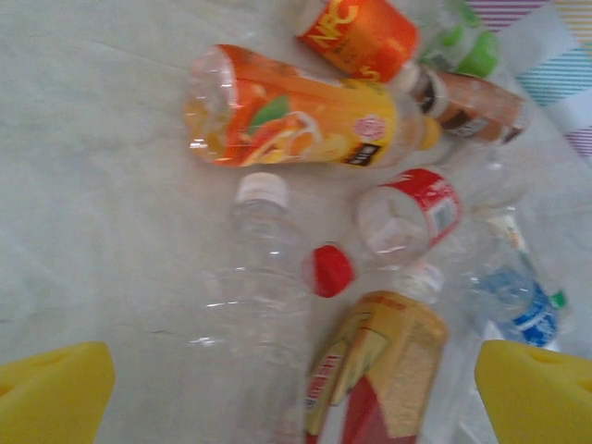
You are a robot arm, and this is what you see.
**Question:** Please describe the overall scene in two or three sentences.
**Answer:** A number of drink bottles lie close together on a pale, slightly wrinkled surface, some clear and others with colourful labels. A striped, multicoloured patterned area shows in the top right corner. Two yellow gripper fingers reach in from the lower left and lower right edges.

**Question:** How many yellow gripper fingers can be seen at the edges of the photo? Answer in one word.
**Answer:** Two

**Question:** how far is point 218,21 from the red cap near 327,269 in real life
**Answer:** 186 millimetres

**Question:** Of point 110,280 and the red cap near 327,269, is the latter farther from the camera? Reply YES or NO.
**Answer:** YES

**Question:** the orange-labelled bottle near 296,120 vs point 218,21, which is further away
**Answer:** point 218,21

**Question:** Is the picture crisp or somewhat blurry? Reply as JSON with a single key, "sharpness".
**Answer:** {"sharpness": "somewhat blurry"}

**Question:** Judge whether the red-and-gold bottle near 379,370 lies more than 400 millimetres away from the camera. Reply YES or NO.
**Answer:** NO

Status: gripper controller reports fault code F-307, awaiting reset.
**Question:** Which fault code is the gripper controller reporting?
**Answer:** Fault code F-307

